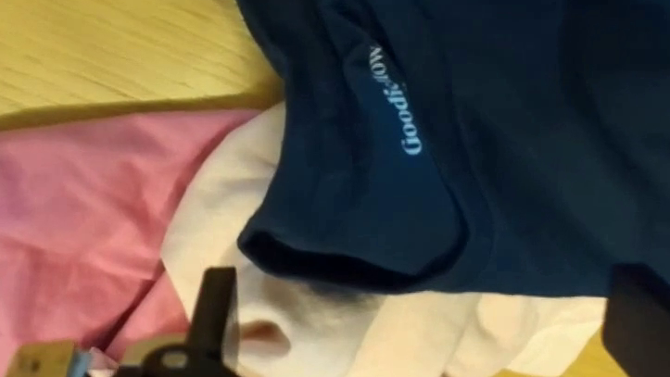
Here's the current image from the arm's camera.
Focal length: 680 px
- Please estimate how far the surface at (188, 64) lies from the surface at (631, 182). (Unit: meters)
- approx. 0.158 meters
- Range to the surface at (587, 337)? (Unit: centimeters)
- approx. 30.6 centimeters
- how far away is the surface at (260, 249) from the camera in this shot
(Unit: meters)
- approx. 0.198 meters
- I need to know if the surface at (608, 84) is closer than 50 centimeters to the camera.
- yes
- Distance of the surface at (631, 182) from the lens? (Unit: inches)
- approx. 9.1 inches
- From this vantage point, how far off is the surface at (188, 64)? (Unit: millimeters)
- approx. 246 millimeters
